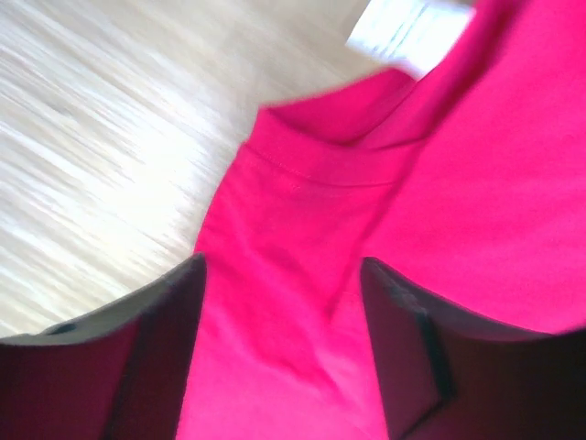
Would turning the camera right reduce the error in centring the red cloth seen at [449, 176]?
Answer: yes
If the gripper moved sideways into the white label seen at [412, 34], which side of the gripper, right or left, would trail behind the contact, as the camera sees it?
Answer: left
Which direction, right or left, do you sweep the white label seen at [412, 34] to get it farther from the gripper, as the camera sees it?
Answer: right
